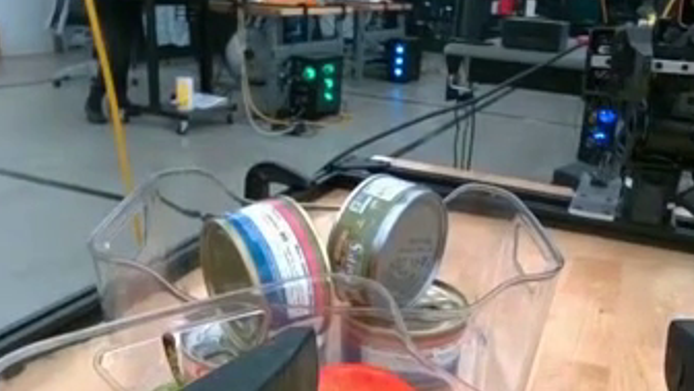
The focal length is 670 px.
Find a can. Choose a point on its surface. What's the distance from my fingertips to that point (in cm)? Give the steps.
Where the fingertips would meet: at (491, 345), depth ≈ 11.0 cm
Can: at (389, 230), depth ≈ 38.4 cm
Forward = object depth - fingertip depth = 38.4 - 11.0 = 27.4 cm
Right of the fingertips ≈ -3.3 cm
Down from the fingertips ≈ -1.8 cm
Total distance = √(forward² + right² + down²) = √(27.4² + (-3.3)² + (-1.8)²) = 27.7 cm
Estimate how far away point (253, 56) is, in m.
4.798
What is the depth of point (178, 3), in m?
4.425
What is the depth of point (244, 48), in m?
4.697
